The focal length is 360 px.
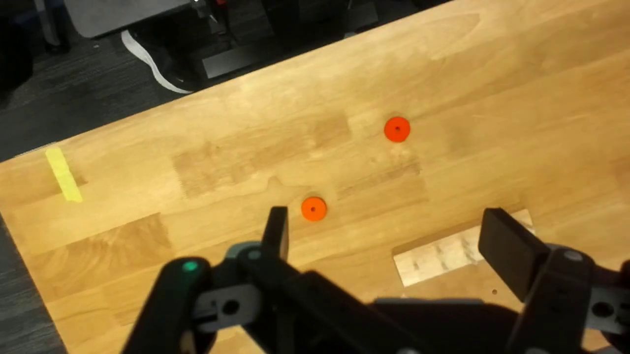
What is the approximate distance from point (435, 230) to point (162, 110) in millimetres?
452

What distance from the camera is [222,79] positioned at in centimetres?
126.5

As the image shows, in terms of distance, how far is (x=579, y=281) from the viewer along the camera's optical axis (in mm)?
95

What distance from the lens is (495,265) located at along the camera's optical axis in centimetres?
14.6

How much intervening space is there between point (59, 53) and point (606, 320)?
163.5cm

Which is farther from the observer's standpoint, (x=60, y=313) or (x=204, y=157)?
(x=60, y=313)

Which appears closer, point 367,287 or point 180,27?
point 367,287

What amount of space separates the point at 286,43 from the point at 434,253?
0.911m

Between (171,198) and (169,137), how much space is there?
0.307ft

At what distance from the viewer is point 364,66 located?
521 mm

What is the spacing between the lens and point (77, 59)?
1.300 metres

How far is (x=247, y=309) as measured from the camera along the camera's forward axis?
0.379 ft

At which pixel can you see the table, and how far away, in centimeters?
(236,162), 54.6 centimeters

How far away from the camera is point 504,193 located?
1.812 ft

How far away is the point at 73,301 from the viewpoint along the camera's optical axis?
584mm

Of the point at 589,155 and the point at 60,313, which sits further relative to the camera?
the point at 60,313

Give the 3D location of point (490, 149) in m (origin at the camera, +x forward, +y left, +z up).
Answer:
(0.543, -0.263, 0.045)

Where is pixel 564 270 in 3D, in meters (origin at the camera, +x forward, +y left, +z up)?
(0.106, -0.073, -0.027)
